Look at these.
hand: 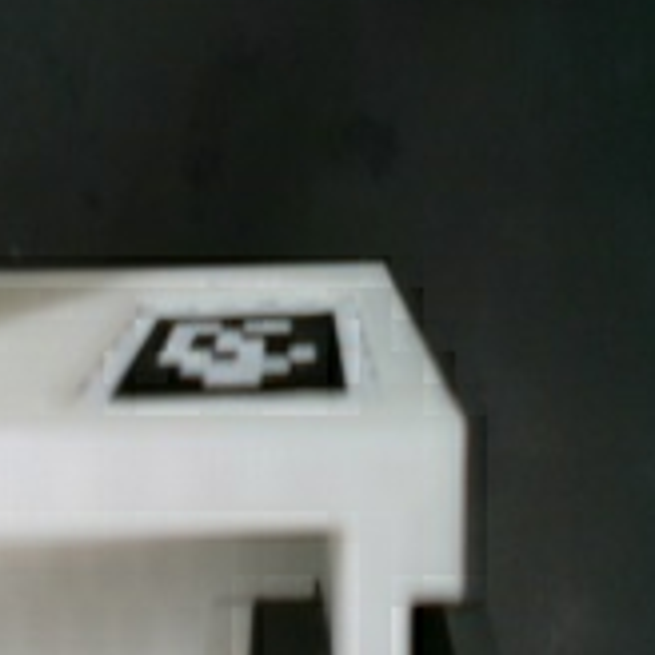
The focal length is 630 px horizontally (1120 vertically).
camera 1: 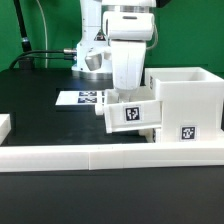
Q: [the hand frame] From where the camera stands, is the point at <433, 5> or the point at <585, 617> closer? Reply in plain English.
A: The point at <433, 5>, by the look of it.
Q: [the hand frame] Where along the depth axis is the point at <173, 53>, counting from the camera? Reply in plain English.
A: I'd say 12.2 cm.
